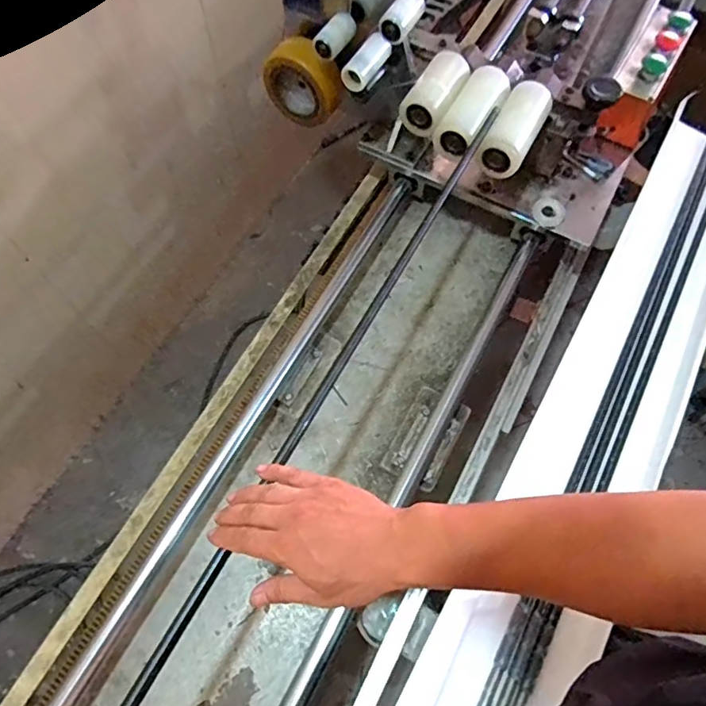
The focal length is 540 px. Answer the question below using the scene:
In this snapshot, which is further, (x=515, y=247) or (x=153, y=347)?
(x=153, y=347)

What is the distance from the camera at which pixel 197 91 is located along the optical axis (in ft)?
4.047

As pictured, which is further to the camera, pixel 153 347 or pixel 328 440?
pixel 153 347

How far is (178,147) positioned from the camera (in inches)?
49.52

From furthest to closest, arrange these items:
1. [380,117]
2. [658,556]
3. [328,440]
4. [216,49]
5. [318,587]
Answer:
[216,49], [380,117], [328,440], [318,587], [658,556]

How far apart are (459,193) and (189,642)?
2.415 feet

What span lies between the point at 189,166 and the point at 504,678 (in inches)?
49.21

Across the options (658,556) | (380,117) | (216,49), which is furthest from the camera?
(216,49)

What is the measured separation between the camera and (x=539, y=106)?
0.696 metres

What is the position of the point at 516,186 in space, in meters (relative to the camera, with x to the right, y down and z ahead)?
(0.250, -0.255, 0.827)

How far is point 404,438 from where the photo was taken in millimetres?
757

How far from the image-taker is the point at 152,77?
43.29 inches

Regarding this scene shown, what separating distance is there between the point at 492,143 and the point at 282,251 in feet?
3.819

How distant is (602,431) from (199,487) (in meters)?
0.542

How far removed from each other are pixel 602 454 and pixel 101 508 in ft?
4.038

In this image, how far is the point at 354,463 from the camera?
0.757m

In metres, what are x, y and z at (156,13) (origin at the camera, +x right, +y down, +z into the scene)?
(-0.369, -0.639, 1.036)

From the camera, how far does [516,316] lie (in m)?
0.884

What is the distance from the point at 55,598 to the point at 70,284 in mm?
744

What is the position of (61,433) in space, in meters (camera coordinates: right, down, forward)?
(-0.725, 0.201, 1.342)

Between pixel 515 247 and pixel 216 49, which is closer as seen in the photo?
pixel 515 247

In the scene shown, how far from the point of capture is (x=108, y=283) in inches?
48.94

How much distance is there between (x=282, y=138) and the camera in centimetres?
164.3
